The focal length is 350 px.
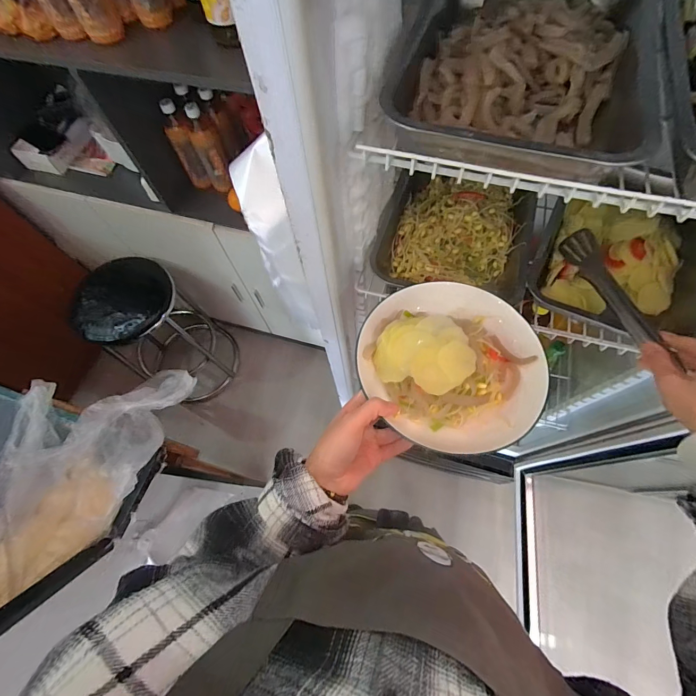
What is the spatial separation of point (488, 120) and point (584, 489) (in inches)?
53.84

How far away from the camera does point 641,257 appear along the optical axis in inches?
19.45

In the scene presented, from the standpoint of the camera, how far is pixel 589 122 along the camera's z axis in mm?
329

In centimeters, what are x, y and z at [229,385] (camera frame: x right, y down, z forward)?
(-51.3, 16.5, 153.5)

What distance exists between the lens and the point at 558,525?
128.3cm

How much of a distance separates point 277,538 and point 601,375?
0.791 metres

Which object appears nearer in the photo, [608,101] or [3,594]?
[608,101]

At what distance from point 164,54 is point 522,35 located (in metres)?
0.777

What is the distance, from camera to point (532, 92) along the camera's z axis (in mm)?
351

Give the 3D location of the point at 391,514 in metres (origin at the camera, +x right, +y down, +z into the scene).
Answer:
(0.057, 0.219, 0.465)

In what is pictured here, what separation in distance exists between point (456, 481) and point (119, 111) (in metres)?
1.492

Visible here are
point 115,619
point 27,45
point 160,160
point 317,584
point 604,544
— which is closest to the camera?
point 115,619

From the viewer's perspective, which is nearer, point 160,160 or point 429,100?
point 429,100

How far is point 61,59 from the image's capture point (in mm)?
688

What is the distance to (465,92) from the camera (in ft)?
1.060

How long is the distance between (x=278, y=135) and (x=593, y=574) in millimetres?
1558

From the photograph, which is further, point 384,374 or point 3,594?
point 3,594

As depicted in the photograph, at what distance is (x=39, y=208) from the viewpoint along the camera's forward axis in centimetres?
111.3

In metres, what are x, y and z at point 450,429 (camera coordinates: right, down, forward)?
(0.110, 0.088, 0.381)

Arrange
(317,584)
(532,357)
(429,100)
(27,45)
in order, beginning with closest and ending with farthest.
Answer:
(317,584) → (429,100) → (532,357) → (27,45)

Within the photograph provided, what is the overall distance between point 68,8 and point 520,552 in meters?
1.558

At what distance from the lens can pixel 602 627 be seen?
112.1cm

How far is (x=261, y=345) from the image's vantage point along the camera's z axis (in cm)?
156.9
